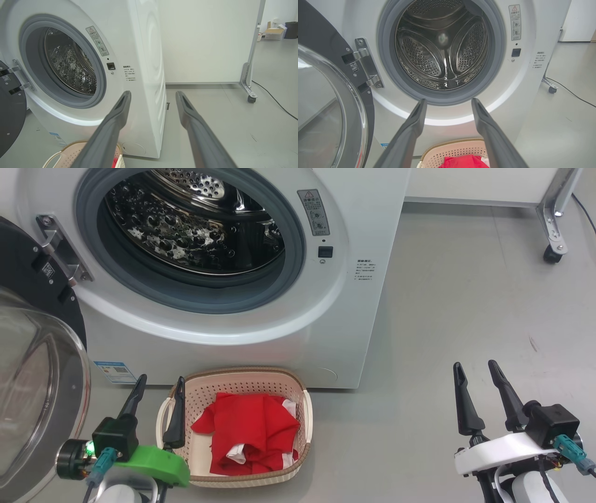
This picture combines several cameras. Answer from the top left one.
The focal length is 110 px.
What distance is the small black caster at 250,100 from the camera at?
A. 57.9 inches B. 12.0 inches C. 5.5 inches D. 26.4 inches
D. 26.4 inches
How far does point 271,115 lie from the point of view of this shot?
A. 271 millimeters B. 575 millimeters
B. 575 millimeters
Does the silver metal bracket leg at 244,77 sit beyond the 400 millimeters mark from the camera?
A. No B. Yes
B. Yes
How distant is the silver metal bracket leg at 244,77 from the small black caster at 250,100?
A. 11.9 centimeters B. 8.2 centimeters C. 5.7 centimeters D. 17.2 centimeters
D. 17.2 centimeters
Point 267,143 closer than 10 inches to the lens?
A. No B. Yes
A. No
